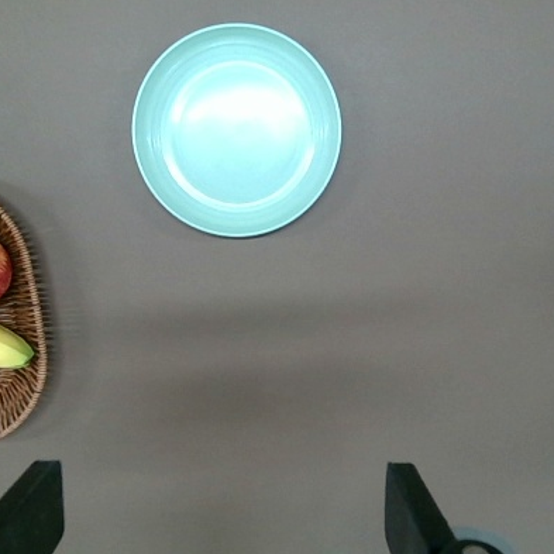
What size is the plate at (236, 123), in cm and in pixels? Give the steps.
Actual size ≈ 19.8 cm
Edge pixels: (236, 24), (236, 236)
Size in the image = 236 − 24 = 212 px
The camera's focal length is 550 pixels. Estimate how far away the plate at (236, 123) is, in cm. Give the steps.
Distance from the camera = focal length × actual size ÷ size in the image = 550 × 19.8 ÷ 212 = 51.4 cm
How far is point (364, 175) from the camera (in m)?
0.546
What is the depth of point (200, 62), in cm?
52.0
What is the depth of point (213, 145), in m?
0.534
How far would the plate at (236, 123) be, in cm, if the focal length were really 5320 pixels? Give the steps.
Distance from the camera = focal length × actual size ÷ size in the image = 5320 × 19.8 ÷ 212 = 496.9 cm
